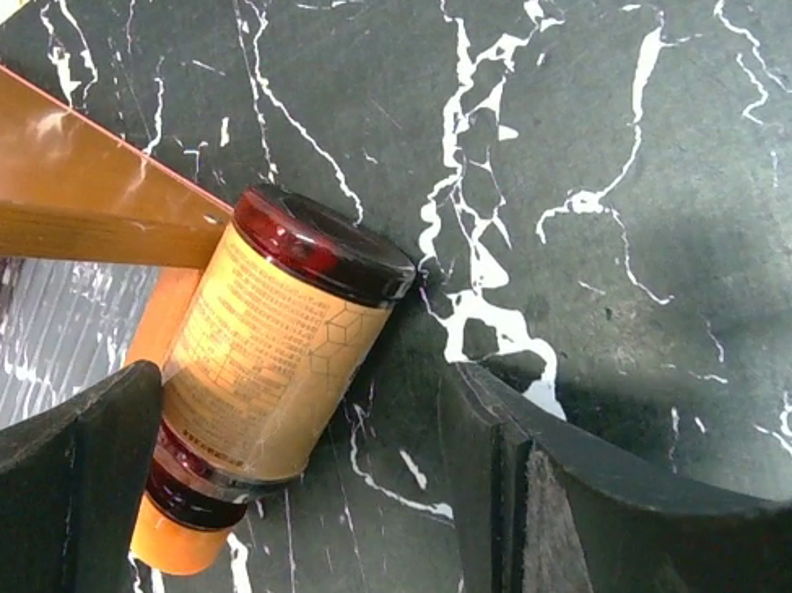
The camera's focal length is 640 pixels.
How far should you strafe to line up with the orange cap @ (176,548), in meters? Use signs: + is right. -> -0.032
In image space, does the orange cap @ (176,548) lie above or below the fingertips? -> below
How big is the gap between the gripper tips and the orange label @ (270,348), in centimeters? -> 1.7
